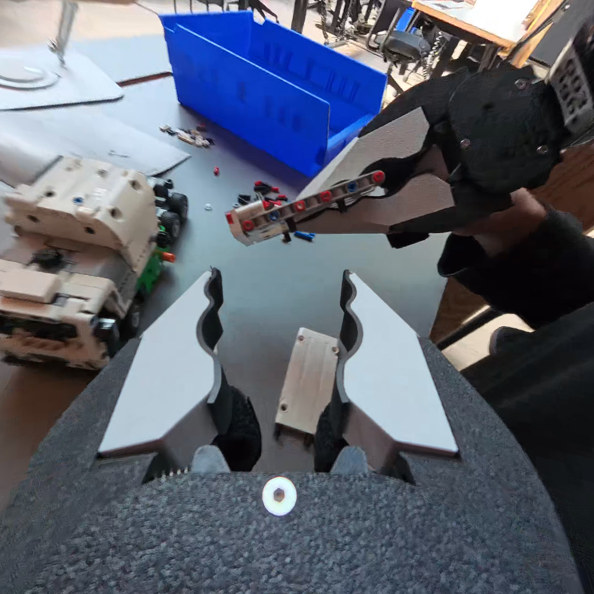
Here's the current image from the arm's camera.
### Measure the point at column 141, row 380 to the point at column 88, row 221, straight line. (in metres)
0.142 metres

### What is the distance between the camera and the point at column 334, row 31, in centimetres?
398.9 centimetres

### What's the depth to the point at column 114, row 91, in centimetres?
42.8 centimetres

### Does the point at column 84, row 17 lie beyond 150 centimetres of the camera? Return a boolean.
true

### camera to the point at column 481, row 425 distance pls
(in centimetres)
6.7 centimetres

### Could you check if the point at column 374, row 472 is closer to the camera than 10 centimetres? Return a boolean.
true

